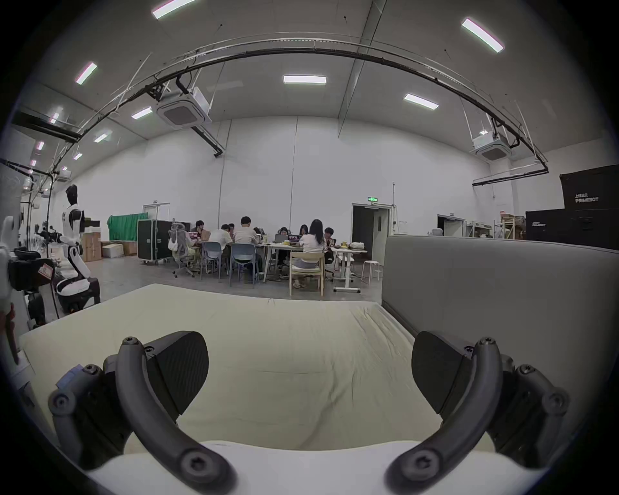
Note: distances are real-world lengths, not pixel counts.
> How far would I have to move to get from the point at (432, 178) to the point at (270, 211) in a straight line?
6.57 metres.
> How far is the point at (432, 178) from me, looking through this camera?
6.09 metres.
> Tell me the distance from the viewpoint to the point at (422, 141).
5.95 metres.
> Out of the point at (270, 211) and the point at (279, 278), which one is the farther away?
The point at (270, 211).
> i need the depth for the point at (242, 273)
3.91 metres.
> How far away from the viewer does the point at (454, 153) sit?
6.02 metres.
